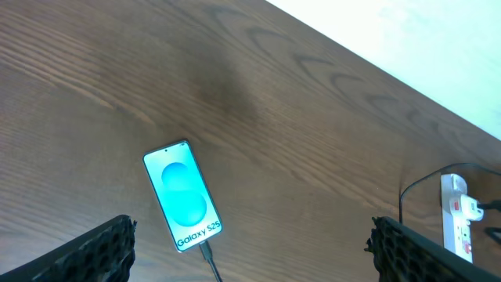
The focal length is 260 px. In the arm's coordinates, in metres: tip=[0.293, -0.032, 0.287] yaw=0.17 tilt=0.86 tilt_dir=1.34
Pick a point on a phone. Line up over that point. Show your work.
Phone: pixel (178, 182)
Spot straight below the gripper: (164, 225)
Offset right in the image: about 0.011 m
Offset up in the image: about 0.059 m
Image right, in the arm's axes = (cos(yaw), sin(yaw)) = (cos(0.17), sin(0.17)) = (0.986, 0.169)
Image up, in the arm's axes = (-sin(yaw), cos(yaw)) = (-0.169, 0.986)
Move = offset right * image right + offset up * image up = 0.011 * (0.986, 0.169) + 0.059 * (-0.169, 0.986) = (0.001, 0.060) m
Target = tip + move = (0.293, -0.032) + (0.001, 0.060) = (0.294, 0.028) m
Distance to move = sqrt(0.001^2 + 0.060^2) = 0.060 m
Lined up before the move (within 0.02 m)? 0.060 >= 0.02, so no
